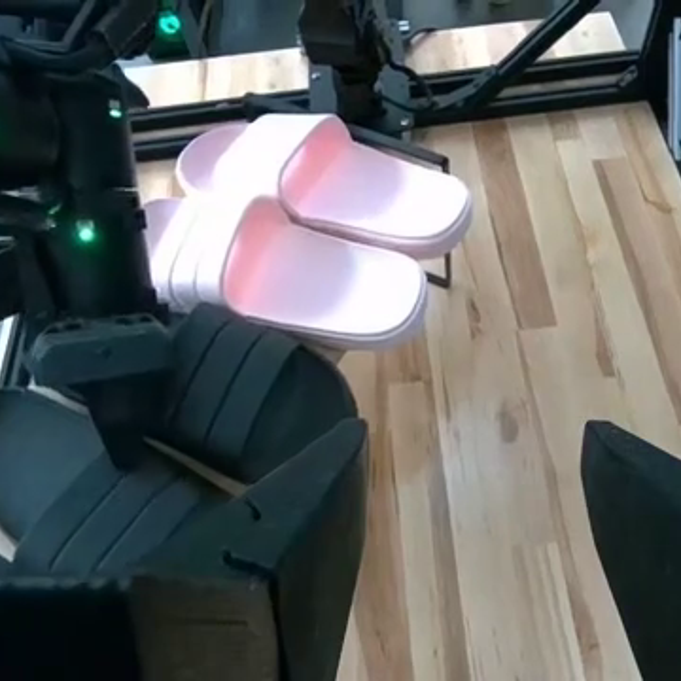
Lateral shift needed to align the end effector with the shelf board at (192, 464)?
16.4 centimetres to the left
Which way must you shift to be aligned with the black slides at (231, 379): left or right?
Left
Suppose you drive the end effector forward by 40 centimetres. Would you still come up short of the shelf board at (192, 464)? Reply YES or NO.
NO
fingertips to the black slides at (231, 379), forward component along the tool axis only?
26.2 centimetres
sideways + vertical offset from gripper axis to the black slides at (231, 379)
13.8 centimetres to the left, 9.7 centimetres down
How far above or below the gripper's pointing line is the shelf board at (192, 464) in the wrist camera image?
14.8 centimetres down
